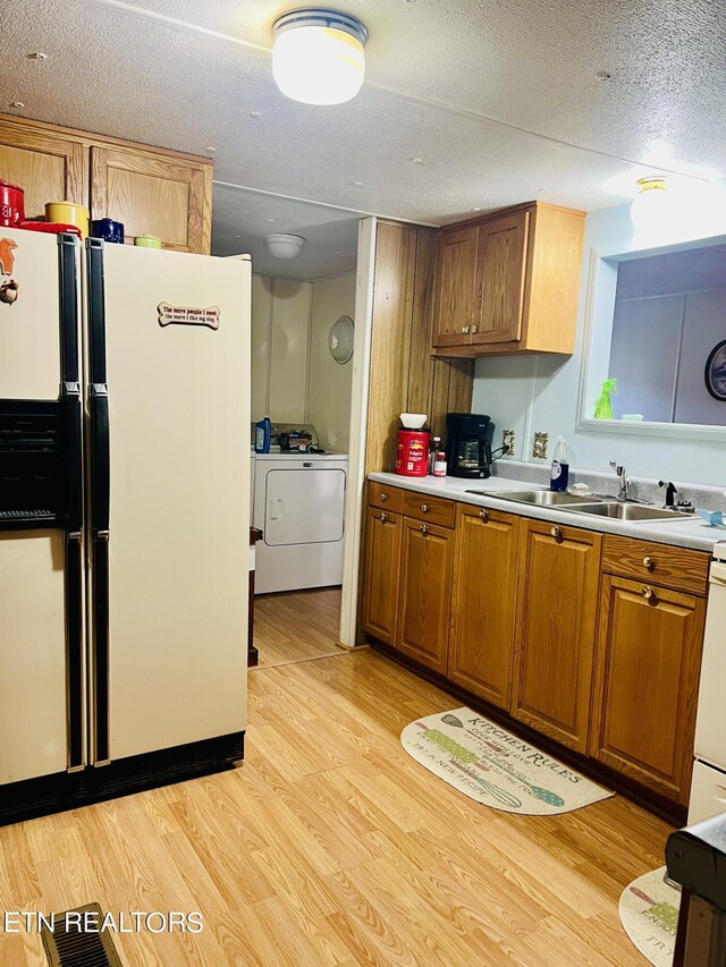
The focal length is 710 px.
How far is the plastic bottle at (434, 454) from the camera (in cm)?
378.5
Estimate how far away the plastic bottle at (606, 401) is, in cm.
328.9
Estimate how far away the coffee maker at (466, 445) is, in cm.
372.5
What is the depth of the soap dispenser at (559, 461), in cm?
327.3
